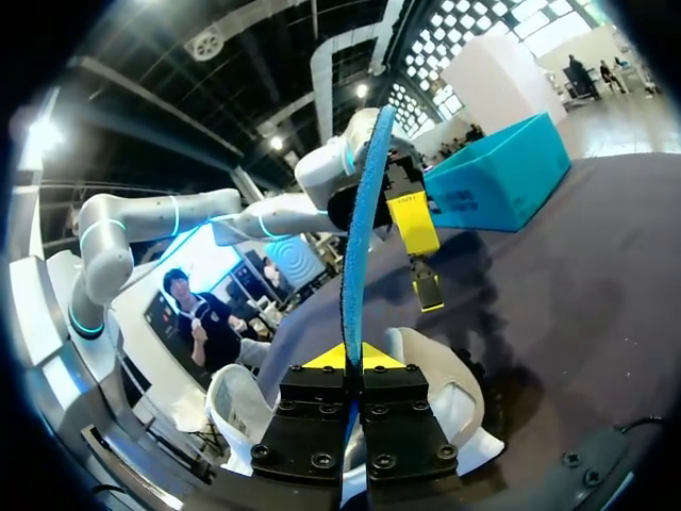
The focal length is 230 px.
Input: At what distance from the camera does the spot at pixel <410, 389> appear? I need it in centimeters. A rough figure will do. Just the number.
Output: 7
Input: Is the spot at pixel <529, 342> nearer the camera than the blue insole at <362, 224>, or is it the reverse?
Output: blue insole at <362, 224>
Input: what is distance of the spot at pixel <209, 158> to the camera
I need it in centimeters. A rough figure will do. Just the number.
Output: 432
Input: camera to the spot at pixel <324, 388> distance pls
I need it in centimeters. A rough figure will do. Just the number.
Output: 7
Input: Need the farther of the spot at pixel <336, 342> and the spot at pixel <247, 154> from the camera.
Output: spot at pixel <247, 154>
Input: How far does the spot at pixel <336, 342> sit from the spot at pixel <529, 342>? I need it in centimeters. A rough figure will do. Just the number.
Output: 34
